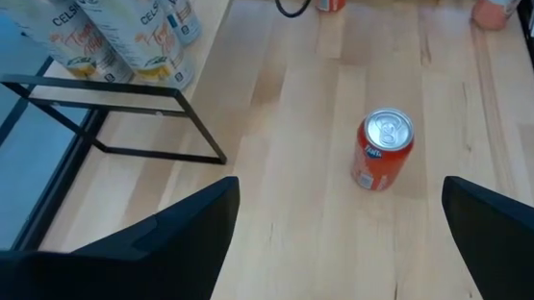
<question>The tall cans near (114, 16) sits on which side of the fingers, left or right?</question>
<answer>left</answer>
<question>In the image, to point at the tall cans near (114, 16), up or down for the end effector?</question>
<answer>up</answer>
<question>For this image, determine the depth of the tall cans near (114, 16). In centimetres, please.</question>
<answer>about 25.1cm</answer>
